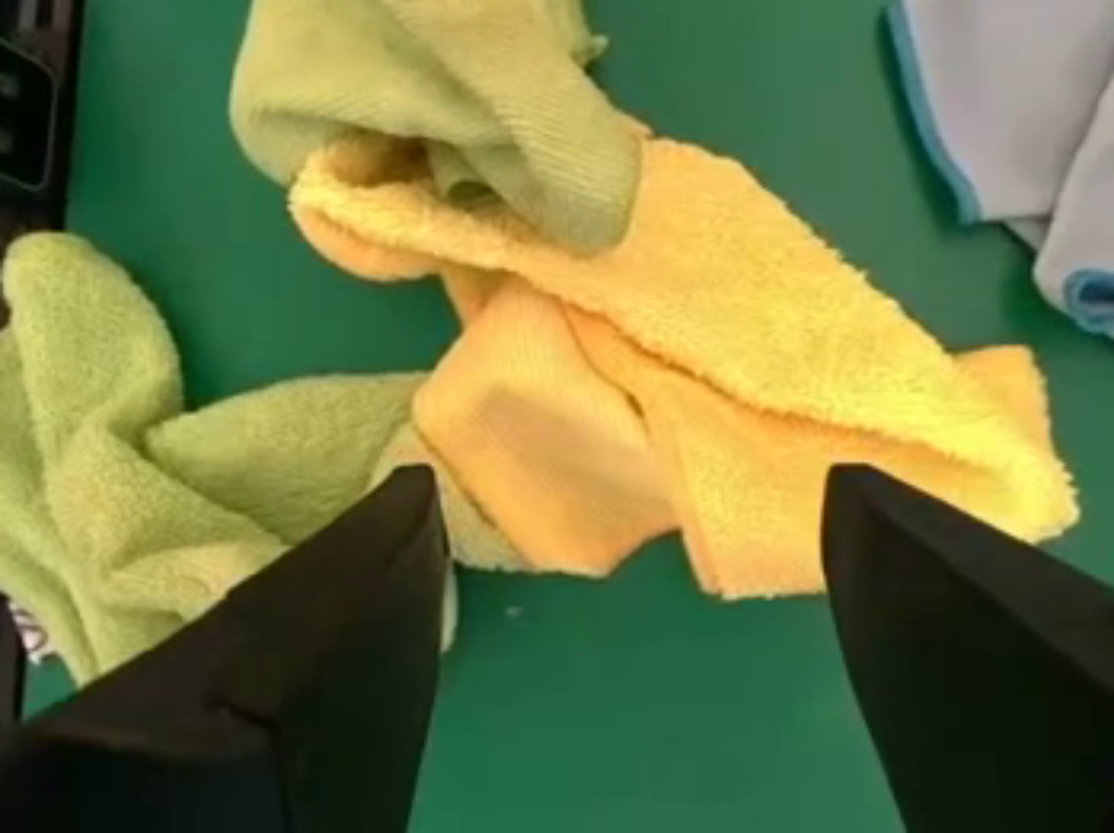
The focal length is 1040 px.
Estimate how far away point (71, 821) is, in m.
0.039
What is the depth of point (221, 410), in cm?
31.1
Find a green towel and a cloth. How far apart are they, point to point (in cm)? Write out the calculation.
Green towel: at (113, 502), depth ≈ 28.9 cm
Cloth: at (681, 368), depth ≈ 27.9 cm
Difference across the image ≈ 16.2 cm
Depth difference = 28.9 − 27.9 = 1.0 cm
Total distance = √(difference across the image² + depth difference²) = √(16.2² + 1.0²) = 16.2 cm
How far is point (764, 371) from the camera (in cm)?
27.7
